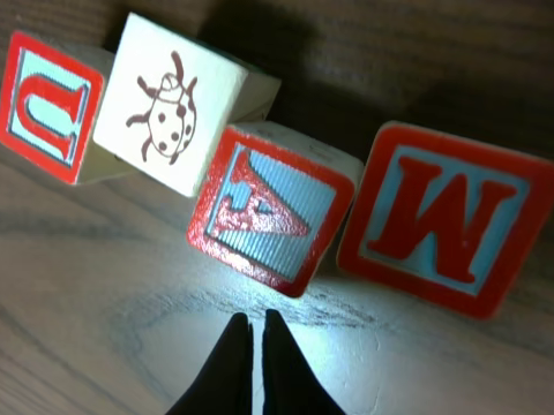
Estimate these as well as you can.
Relative to the camera, the spot at pixel x=391, y=292 sits at a depth of 11 cm.
The spot at pixel x=252, y=285 lies at roughly 12 cm from the camera.
The spot at pixel x=443, y=216 is at a depth of 7 cm.
Along the camera's viewing axis, the spot at pixel x=463, y=243 is 7 cm out.
Measured from the camera, the spot at pixel x=215, y=42 is 10 cm away.
In the depth comparison of the spot at pixel x=533, y=50 and the spot at pixel x=548, y=191, the closer one is the spot at pixel x=548, y=191.
